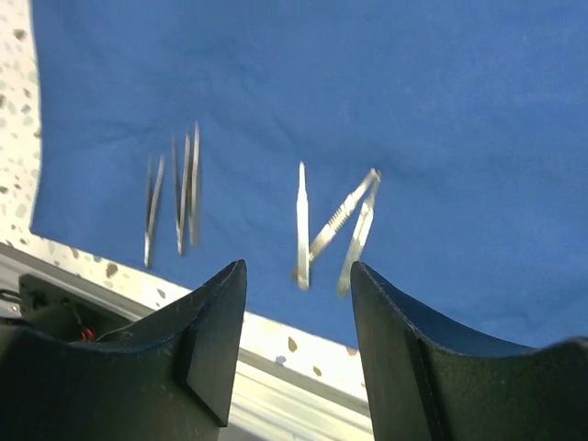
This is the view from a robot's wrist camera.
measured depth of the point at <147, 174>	396mm
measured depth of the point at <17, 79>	440mm
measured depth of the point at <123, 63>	376mm
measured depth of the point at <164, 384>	61mm
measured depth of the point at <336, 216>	333mm
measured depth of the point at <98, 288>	482mm
